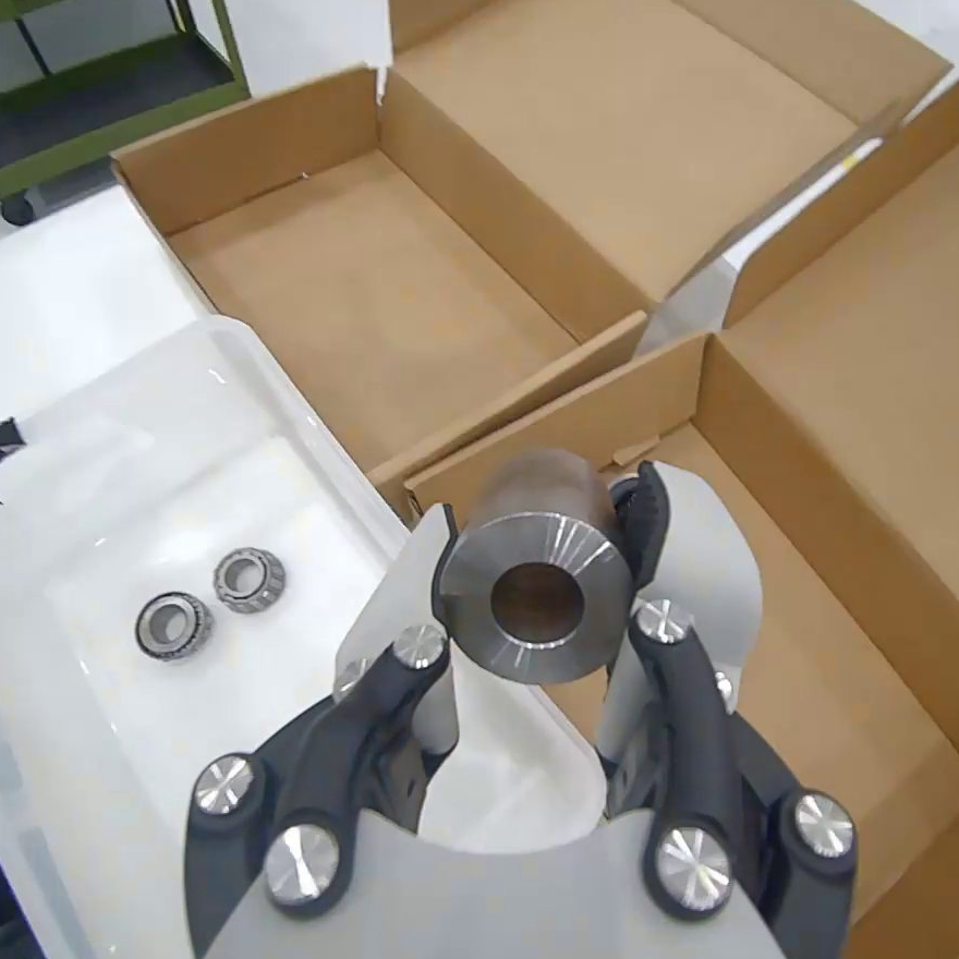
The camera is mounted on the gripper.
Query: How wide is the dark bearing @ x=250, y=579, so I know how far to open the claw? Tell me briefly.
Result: About 39 mm.
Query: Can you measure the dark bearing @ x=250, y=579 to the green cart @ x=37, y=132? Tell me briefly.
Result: About 1450 mm apart.
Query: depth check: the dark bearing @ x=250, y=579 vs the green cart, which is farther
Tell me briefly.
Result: I think the green cart.
